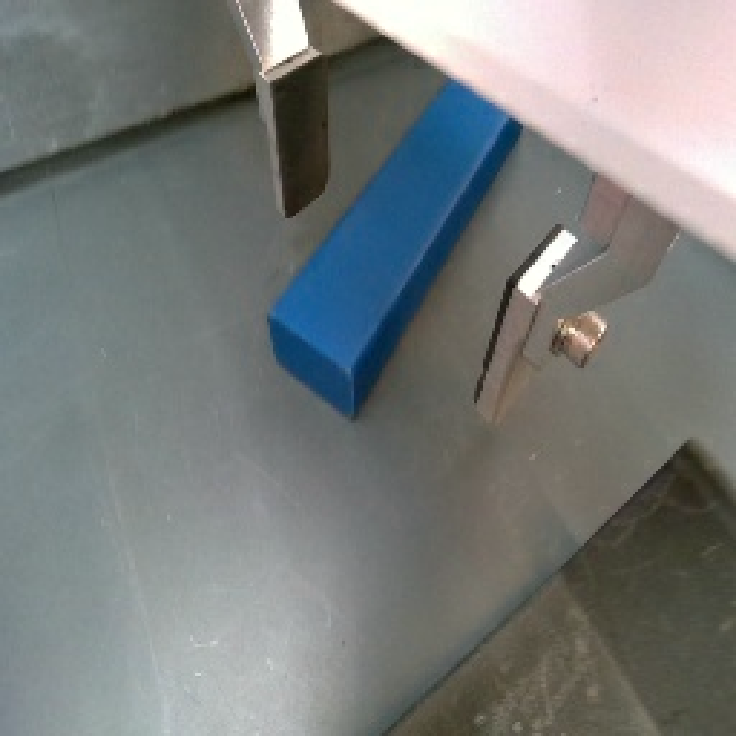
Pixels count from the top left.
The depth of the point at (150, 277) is 6.8 inches.
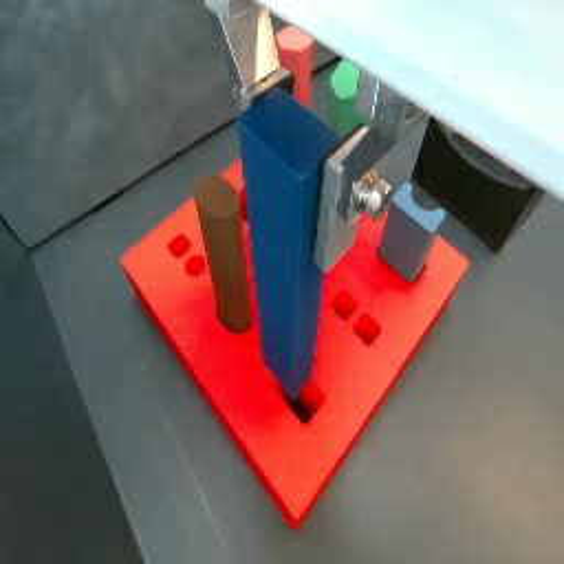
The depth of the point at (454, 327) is 13.5 inches.
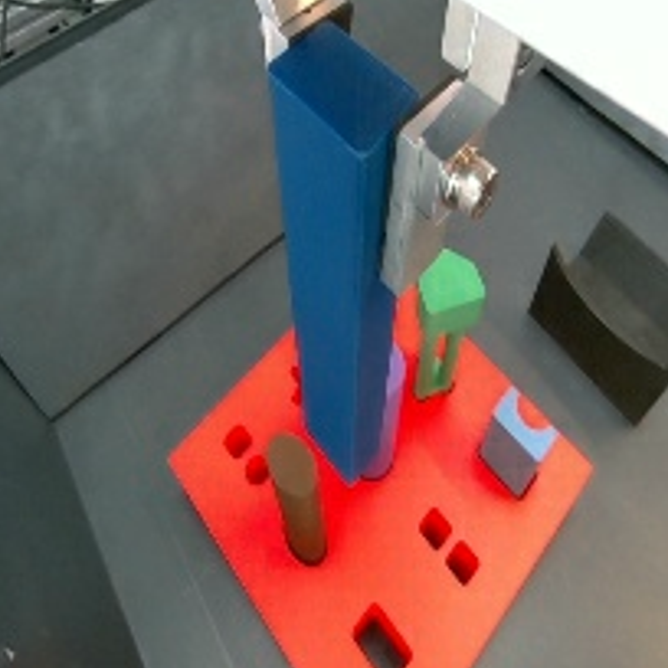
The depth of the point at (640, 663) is 14.9 inches.
